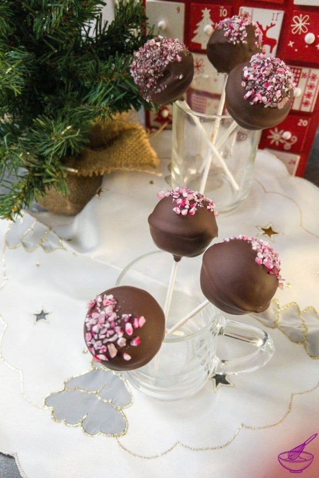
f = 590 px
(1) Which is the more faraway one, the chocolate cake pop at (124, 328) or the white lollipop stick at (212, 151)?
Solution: The white lollipop stick
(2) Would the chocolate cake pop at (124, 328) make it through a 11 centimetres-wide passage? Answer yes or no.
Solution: Yes
